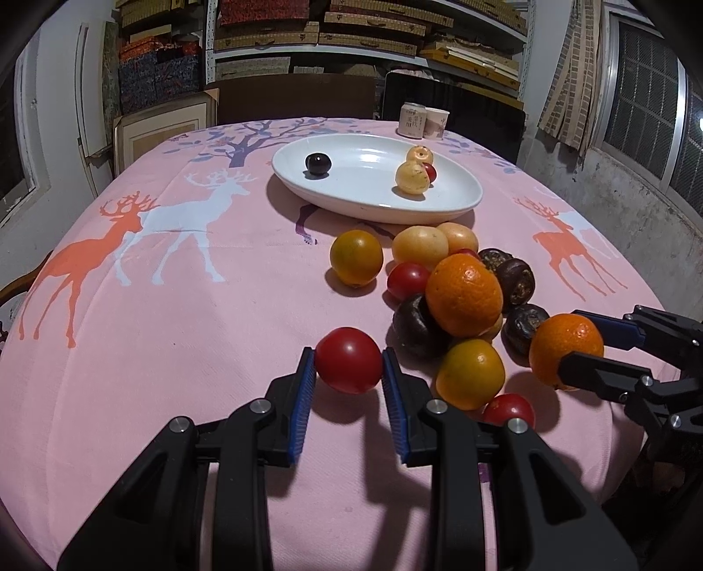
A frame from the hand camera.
Let me know how far beyond point 276,405 point 524,207 sits along the viewing direction. Give it in cm.
27.4 centimeters.
Which of these two is further from the camera: point 215,434, point 194,399?
Point 194,399.
Camera-wise, point 184,341 or point 416,181, which is closer?
Point 184,341.
